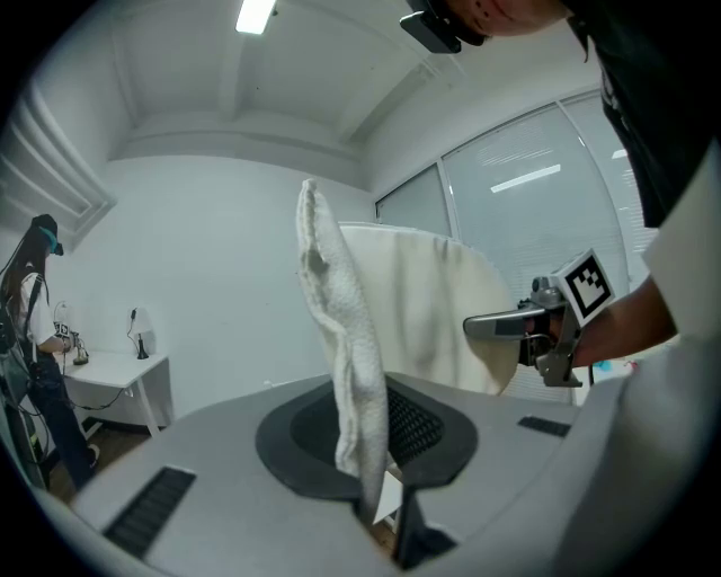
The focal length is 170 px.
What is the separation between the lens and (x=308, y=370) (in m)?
1.560

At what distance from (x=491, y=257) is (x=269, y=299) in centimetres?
184.5

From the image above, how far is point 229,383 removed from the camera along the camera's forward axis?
1165 mm

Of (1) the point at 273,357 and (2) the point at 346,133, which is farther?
(2) the point at 346,133

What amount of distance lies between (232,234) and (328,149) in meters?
1.787

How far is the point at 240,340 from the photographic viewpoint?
126.5 centimetres

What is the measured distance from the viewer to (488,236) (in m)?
1.062

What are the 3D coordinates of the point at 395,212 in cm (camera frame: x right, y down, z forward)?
(41.1, -85.8, 182.9)

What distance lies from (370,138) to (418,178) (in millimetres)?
1397

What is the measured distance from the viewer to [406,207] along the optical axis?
170.4 cm

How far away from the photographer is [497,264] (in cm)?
102.2

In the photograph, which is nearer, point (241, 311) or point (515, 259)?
point (515, 259)

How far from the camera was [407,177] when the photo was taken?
1.624 m

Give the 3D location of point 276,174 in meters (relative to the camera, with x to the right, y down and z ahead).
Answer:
(-0.875, -1.191, 1.487)

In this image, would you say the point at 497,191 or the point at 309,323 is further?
the point at 309,323

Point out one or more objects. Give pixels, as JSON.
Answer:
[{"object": "white desk", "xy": [107, 373]}]

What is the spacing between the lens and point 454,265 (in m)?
0.203

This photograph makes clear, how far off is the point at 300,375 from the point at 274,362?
0.292 meters
